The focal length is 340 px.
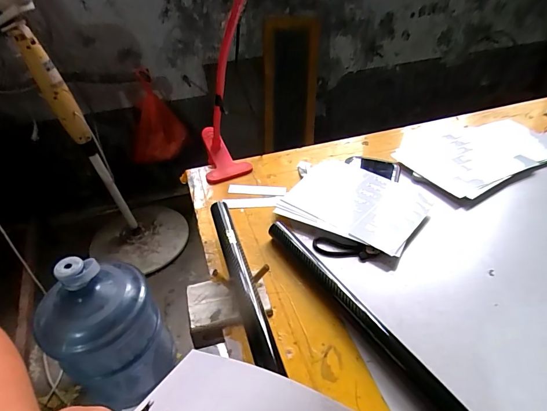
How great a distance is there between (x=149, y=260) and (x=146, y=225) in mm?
167

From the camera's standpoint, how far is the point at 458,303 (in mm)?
346

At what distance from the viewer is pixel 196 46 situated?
4.381ft

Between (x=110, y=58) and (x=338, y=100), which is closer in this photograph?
(x=110, y=58)

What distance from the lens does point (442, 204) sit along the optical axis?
46.3 cm

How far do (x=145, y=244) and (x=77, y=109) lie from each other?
542 mm

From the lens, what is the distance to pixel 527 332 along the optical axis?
12.60 inches

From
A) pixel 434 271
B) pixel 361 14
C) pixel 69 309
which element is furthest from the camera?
pixel 361 14

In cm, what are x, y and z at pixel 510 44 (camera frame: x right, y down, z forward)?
(114.2, -77.4, 163.3)

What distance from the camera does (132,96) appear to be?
1326mm

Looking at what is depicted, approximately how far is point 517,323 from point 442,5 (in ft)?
5.191

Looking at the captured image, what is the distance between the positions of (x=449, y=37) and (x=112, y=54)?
1464mm

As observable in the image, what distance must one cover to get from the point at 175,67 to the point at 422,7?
3.539 feet

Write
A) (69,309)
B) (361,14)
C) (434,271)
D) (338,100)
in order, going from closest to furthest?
(434,271) < (69,309) < (361,14) < (338,100)

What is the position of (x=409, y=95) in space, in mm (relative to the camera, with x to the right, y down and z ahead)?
(681, -551, 1702)

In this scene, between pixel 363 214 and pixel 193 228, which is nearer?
pixel 363 214

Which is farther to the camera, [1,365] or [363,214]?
[363,214]

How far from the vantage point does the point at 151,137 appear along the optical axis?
1.409m

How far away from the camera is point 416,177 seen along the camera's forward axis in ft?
1.641

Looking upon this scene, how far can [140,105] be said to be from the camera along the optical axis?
134.9 cm

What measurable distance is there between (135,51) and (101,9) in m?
0.161

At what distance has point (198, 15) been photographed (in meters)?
1.282

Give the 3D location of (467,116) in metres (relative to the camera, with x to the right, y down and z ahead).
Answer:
(0.367, -0.168, 0.640)
